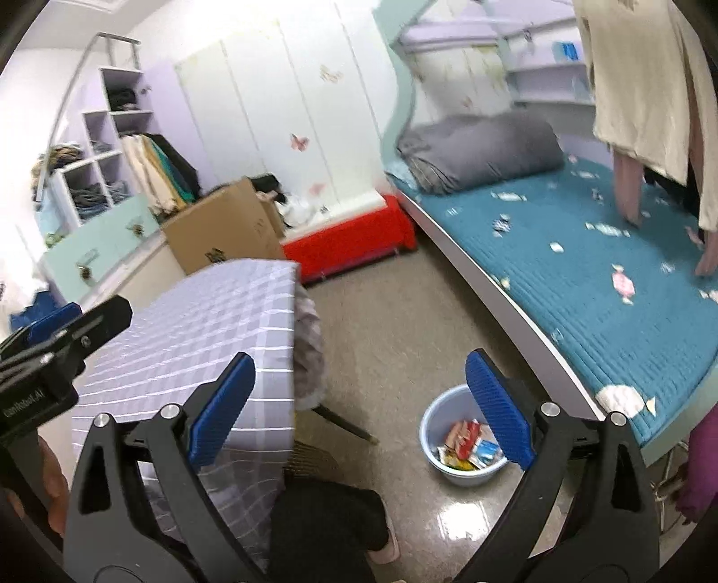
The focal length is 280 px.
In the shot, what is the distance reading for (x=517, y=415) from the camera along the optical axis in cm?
6.8

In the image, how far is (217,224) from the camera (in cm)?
113.2

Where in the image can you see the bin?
[431, 431]

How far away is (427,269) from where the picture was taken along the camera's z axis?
1554 millimetres

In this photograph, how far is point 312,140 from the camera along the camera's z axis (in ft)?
5.379

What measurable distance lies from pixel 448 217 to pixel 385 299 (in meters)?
0.582

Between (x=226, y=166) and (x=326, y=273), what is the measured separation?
1.022 metres

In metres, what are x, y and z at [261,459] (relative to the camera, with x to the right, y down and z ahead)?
(-0.116, 0.214, 0.257)

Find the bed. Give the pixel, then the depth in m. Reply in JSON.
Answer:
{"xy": [561, 278], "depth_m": 0.575}

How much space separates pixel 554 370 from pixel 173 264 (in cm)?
154.3

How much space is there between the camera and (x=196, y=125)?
142.1 centimetres

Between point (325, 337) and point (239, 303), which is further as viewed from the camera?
point (325, 337)

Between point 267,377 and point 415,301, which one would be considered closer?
point 267,377

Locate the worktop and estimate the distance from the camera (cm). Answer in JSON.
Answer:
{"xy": [202, 323], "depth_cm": 39.8}

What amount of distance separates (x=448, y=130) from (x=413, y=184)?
39.7cm

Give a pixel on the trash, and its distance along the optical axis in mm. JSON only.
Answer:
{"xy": [467, 444], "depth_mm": 606}

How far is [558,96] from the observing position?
1.111 m

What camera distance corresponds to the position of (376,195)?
1714mm

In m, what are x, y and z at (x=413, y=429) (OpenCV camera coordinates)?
(0.174, 0.515, 0.817)

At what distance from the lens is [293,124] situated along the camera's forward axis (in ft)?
5.142

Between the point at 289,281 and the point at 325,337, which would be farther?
the point at 325,337
